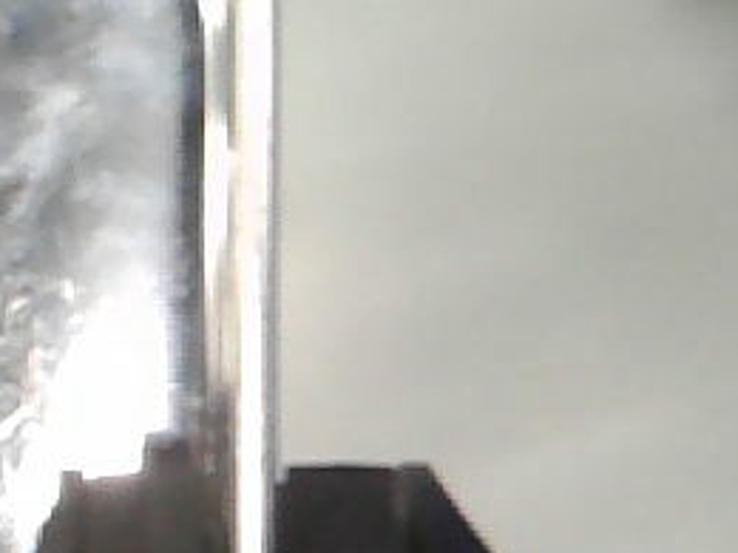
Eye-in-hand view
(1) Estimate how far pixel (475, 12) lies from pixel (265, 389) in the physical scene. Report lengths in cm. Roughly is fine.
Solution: 126 centimeters
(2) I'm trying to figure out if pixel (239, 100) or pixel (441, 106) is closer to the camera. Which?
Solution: Pixel (239, 100)
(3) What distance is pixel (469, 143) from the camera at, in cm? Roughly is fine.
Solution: 130 centimeters
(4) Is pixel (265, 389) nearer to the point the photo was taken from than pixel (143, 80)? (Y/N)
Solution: Y
